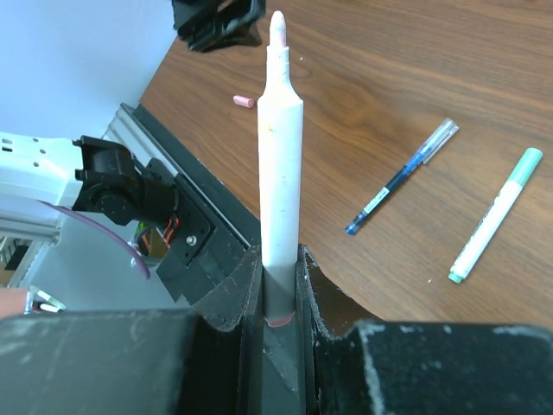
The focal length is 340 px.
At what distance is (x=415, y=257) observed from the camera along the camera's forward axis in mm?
307

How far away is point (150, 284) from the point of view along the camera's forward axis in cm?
49.9

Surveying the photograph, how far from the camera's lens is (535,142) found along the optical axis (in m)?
0.27

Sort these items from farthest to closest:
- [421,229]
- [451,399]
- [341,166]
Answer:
[341,166] → [421,229] → [451,399]

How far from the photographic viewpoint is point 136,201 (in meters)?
0.42

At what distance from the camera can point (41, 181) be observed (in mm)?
349

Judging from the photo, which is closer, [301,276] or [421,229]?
[301,276]

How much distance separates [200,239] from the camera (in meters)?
0.45

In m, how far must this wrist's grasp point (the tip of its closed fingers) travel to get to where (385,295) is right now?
0.20

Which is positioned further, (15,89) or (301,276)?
(15,89)

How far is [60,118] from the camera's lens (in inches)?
24.18

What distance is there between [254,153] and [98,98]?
38.5cm

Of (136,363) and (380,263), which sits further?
(380,263)

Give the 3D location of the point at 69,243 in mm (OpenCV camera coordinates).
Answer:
(-422, 60, 663)

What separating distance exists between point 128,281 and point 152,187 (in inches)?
6.98

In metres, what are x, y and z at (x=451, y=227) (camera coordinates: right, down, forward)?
(0.147, 0.013, 0.295)

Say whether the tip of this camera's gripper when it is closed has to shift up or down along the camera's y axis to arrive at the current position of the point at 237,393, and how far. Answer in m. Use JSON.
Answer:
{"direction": "down", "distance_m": 0.016}

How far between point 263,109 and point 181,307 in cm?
41.1

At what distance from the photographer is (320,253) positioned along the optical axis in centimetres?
36.1

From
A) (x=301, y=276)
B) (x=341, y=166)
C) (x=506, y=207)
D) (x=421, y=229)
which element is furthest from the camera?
(x=341, y=166)

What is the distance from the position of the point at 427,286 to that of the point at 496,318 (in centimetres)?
5.6

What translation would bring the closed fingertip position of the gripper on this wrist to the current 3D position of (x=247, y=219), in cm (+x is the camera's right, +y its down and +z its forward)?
(-4.4, -1.0, 28.0)

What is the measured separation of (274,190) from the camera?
0.11 m

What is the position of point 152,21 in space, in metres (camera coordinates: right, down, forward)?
(-0.237, -0.347, 0.608)

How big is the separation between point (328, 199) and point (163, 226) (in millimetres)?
253

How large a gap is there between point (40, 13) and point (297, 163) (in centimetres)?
62.7

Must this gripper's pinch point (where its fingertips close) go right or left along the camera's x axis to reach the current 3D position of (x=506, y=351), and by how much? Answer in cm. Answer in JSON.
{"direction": "right", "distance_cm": 2.3}
